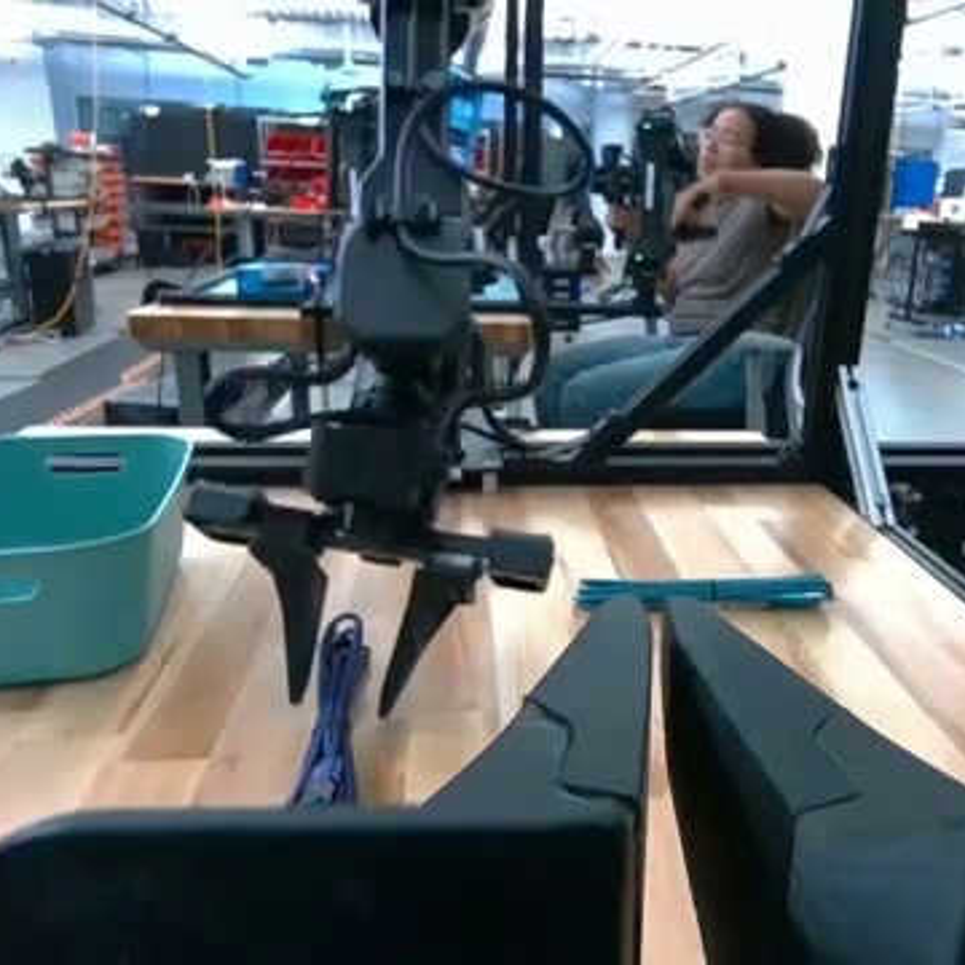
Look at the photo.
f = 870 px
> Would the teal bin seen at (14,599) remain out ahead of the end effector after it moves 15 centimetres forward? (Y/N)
Y
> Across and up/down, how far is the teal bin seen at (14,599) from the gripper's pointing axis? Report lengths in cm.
28.8 centimetres left and 13.4 centimetres down
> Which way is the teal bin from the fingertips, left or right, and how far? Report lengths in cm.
28.8 centimetres left
